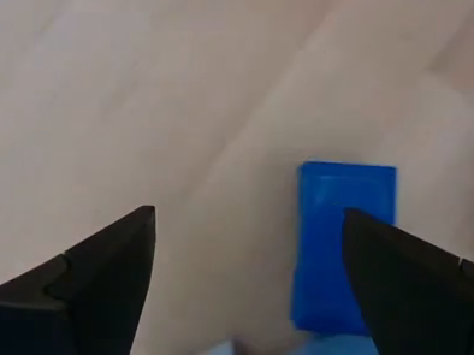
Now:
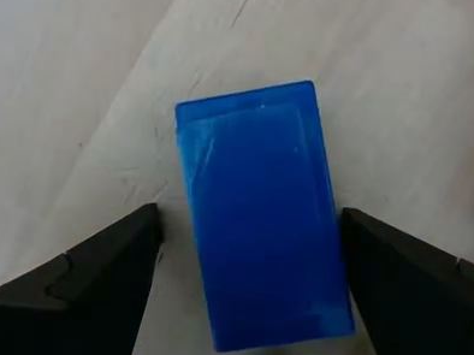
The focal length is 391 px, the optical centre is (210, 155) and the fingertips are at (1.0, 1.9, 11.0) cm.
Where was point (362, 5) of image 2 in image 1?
[406, 104]
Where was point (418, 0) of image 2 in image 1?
[445, 104]
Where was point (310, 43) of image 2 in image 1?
[367, 124]
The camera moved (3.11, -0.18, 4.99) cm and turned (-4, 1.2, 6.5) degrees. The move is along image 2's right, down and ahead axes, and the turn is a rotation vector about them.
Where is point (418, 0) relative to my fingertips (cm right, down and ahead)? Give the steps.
Match in image 1: (445, 104)
Lens distortion: small
Corrected for the turn = (445, 104) rotated by (4, -1.2, -6.5) degrees = (428, 51)
Parallax in y = 51 - 0 = 51 px
Pixels from centre = 51 - 155 = -104 px
Depth = (focal length * move down - pixels from centre * move ahead) / parallax = (391 * (-0.18) - (-104) * 4.99) / 51 = (-70.38 - (-518.96)) / 51 = 448.58 / 51 = 8.8 cm
Right of the camera = (x - centre x) * depth / focal length = (418 - 210) * 8.8 / 391 = 4.7 cm
Down from the camera = (y - centre y) * depth / focal length = (0 - 155) * 8.8 / 391 = -3.5 cm
From the fingertips = (right, down, depth) - fingertips = (4.7, -3.5, 8.8) - (1.0, 1.9, 11.0) = (3.7, -5.4, -2.2) cm
Between the fingers? no
